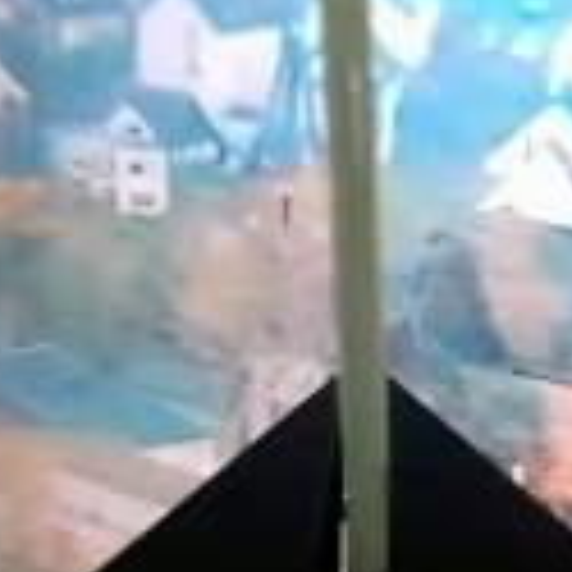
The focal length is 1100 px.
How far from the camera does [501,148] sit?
0.224m

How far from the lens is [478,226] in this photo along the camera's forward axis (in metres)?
0.231

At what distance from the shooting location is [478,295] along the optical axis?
235mm

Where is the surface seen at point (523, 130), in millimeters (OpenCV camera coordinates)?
(48, -31, 220)

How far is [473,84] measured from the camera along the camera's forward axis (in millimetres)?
223

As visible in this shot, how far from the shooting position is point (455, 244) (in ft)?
0.771

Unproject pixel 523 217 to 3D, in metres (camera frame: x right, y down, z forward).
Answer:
(0.049, -0.014, 0.224)

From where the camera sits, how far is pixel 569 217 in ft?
0.718

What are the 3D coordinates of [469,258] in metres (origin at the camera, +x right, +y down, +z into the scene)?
(0.039, -0.006, 0.234)

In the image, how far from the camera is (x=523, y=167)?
22.2 centimetres

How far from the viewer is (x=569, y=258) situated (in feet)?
0.725

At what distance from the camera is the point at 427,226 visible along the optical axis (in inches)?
9.37
